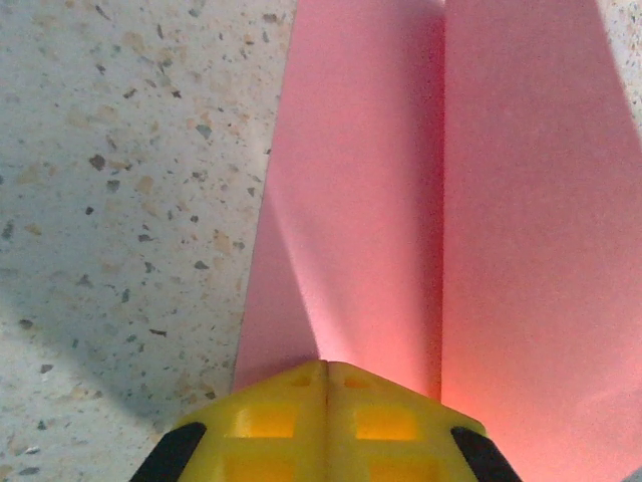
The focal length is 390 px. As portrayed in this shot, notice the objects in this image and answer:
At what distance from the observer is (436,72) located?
0.10 metres

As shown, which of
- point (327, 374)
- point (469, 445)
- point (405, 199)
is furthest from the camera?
point (405, 199)

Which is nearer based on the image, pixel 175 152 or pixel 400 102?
pixel 175 152

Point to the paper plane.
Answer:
(522, 201)

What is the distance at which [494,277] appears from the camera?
0.11 metres

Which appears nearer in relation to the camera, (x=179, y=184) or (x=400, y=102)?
(x=179, y=184)

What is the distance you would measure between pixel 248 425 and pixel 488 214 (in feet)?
0.27

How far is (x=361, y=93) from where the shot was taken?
9.3 cm

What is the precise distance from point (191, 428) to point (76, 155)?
5.0 centimetres

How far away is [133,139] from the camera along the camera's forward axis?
0.07m

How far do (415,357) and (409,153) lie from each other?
56 millimetres

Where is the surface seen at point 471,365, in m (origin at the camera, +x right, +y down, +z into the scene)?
(0.042, 0.035, 0.109)

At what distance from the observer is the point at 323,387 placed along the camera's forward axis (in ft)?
0.25

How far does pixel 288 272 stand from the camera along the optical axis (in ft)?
0.29

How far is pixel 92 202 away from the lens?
69mm

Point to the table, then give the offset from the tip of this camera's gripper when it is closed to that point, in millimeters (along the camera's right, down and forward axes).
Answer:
[101,342], offset (-42, -15, -22)

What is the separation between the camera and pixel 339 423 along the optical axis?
0.210 ft

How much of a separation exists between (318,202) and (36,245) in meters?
0.05

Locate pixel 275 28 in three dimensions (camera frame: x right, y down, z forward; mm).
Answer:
(-10, -44, 81)
